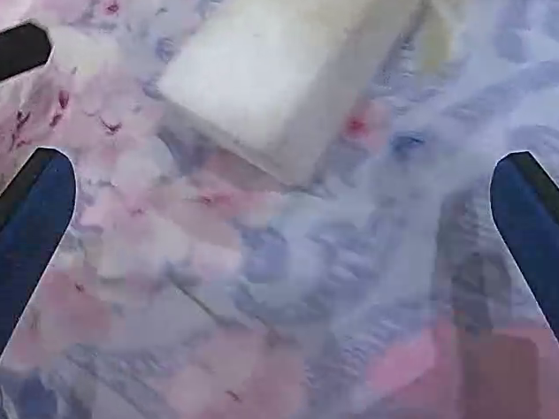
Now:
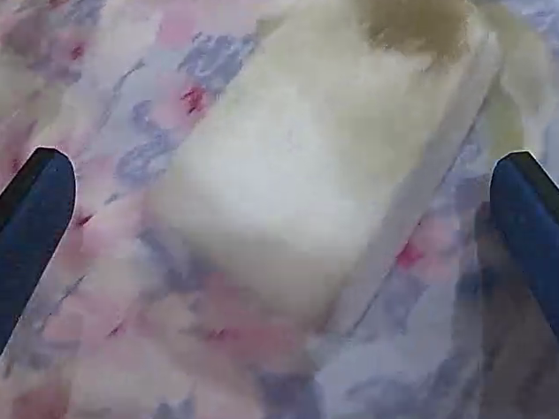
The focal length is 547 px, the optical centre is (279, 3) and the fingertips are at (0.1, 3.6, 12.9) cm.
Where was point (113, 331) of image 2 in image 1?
[134, 210]
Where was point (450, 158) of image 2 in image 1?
[383, 54]
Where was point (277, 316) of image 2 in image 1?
[256, 178]
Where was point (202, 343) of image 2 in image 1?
[201, 209]
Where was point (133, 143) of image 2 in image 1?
[155, 69]
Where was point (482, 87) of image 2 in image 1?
out of view
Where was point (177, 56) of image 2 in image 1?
[191, 2]
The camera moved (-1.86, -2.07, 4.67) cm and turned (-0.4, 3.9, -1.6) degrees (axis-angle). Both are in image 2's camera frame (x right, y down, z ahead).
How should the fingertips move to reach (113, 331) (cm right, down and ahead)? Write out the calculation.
In image 1: (134, 210)
Lens distortion: too large to triangulate
Depth ≈ 12.4 cm
Right of the camera ≈ -4.5 cm
Down from the camera ≈ 8.9 cm
Offset = (right, down, depth) - fingertips = (-4.5, 8.9, 12.4) - (0.1, 3.6, 12.9) = (-4.6, 5.3, -0.5) cm
Between the fingers? no
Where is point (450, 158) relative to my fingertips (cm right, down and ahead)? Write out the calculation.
In image 1: (383, 54)
Lens distortion: too large to triangulate
Depth ≈ 11.1 cm
Right of the camera ≈ 3.7 cm
Down from the camera ≈ 3.4 cm
Offset = (right, down, depth) - fingertips = (3.7, 3.4, 11.1) - (0.1, 3.6, 12.9) = (3.6, -0.2, -1.8) cm
Between the fingers? maybe
